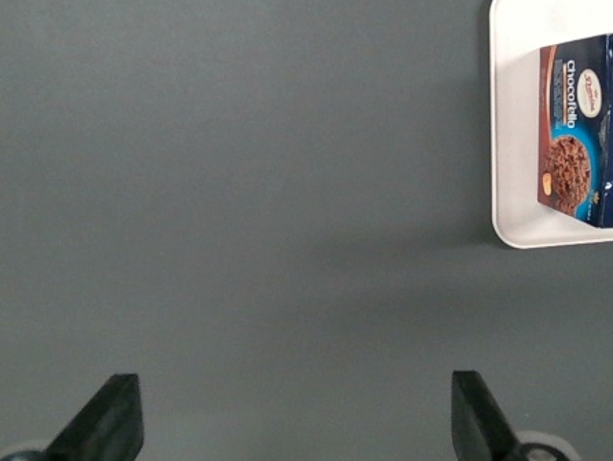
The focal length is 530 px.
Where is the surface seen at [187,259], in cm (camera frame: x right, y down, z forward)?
(-11.0, 2.6, 50.2)

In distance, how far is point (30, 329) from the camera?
1.710 ft

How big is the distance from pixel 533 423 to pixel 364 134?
346 mm

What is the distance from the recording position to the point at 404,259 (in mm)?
505

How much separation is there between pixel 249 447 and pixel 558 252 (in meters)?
0.365

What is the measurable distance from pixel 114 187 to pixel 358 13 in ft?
0.860

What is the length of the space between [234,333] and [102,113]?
0.235m

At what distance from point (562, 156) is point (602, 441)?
1.053 ft

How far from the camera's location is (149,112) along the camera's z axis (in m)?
0.461

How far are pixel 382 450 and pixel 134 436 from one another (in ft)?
1.520

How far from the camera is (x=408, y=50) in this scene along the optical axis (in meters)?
0.451

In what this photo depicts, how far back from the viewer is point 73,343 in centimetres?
52.5

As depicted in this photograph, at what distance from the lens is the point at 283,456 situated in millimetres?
561

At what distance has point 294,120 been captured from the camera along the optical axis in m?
0.464

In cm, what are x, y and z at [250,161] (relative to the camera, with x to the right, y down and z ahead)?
(-4.9, -6.1, 47.5)

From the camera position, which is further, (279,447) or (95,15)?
(279,447)

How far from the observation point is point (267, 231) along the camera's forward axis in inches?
19.50

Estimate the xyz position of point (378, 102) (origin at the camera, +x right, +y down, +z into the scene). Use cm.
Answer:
(6.4, -11.3, 46.3)

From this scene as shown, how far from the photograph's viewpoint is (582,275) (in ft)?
1.671
